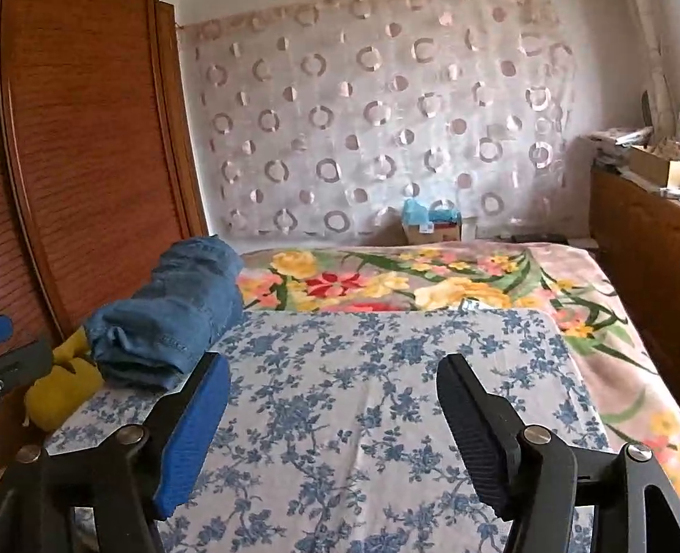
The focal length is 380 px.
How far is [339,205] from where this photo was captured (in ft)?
7.115

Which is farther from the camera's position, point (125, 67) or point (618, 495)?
point (125, 67)

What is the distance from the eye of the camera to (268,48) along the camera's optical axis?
187.0 cm

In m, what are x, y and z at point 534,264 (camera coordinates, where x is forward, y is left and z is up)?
(1.254, -0.702, 0.040)

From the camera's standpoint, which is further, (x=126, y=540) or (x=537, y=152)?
(x=537, y=152)

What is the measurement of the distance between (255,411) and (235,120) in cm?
204.8

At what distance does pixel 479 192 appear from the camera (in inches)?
77.41

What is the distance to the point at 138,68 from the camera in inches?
40.42

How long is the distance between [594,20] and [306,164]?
1.930 metres

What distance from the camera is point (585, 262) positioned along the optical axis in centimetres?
118.9

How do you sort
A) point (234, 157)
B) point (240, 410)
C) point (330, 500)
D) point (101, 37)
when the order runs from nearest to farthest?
point (330, 500), point (240, 410), point (101, 37), point (234, 157)

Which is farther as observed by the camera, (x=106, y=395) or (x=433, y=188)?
(x=433, y=188)

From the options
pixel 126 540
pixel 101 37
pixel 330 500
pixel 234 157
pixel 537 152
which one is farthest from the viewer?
pixel 234 157

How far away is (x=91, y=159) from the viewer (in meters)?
0.887

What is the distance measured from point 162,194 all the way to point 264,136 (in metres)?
1.028

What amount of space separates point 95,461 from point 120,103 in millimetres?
1252

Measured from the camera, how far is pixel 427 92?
71.71 inches

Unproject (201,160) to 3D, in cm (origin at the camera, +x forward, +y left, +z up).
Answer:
(221.7, 87.0, 72.8)

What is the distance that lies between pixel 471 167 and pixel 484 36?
0.739 metres

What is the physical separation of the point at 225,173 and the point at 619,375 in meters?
2.223

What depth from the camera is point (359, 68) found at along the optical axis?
1839 millimetres

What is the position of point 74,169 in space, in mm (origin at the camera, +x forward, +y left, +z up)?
(827, 720, 288)

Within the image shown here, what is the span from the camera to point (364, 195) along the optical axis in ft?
6.960
